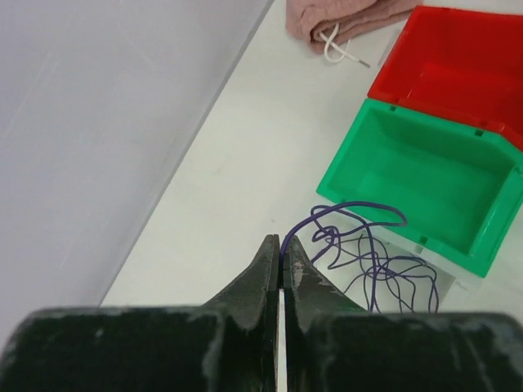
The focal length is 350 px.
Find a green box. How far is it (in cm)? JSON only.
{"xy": [420, 163], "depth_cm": 41.8}
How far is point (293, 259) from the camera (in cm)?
11.2
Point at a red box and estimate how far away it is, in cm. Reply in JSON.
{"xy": [489, 71], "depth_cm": 40.7}
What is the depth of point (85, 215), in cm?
55.3
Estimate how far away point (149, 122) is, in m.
0.571
